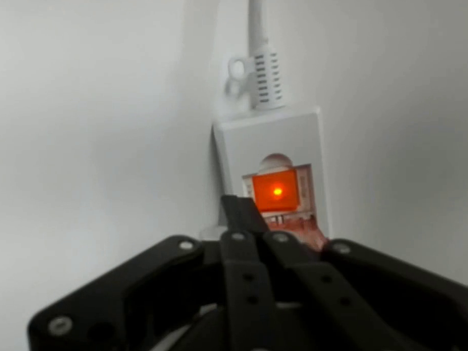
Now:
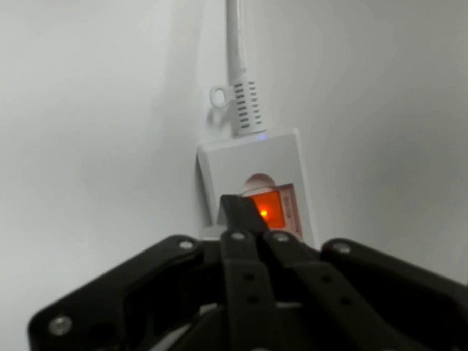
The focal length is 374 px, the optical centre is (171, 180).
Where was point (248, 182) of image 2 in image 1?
[264, 161]
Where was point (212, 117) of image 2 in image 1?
[230, 87]
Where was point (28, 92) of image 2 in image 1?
[40, 58]
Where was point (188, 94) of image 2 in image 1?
[206, 63]
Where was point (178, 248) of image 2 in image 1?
on the gripper
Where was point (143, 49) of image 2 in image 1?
[159, 14]
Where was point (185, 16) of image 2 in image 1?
out of view
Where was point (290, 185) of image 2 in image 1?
[308, 166]
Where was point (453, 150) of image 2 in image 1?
out of view
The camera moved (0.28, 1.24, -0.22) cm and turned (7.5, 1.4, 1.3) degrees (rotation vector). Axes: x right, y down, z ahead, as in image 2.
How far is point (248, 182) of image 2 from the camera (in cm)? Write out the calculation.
Match in image 1: (264, 161)
Lens distortion: small
With the camera's turn undone = (264, 161) rotated by (-7.5, -1.4, -1.3) degrees = (255, 208)
Parallax in y = 208 - 182 = 26 px
Pixels from centre = 208 - 180 = 28 px
Depth = (focal length · move down - pixels from centre · move ahead) / parallax = (374 · 1.24 - 28 · (-0.22)) / 26 = (463.76 - (-6.16)) / 26 = 469.92 / 26 = 18.1 cm
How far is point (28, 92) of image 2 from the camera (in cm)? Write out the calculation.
Match in image 1: (40, 58)
Lens distortion: small
With the camera's turn undone = (40, 58) rotated by (-7.5, -1.4, -1.3) degrees = (32, 112)
Parallax in y = 112 - 92 = 20 px
Pixels from centre = 112 - 180 = -68 px
Depth = (focal length · move down - pixels from centre · move ahead) / parallax = (374 · 1.24 - (-68) · (-0.22)) / 20 = (463.76 - 14.96) / 20 = 448.8 / 20 = 22.4 cm
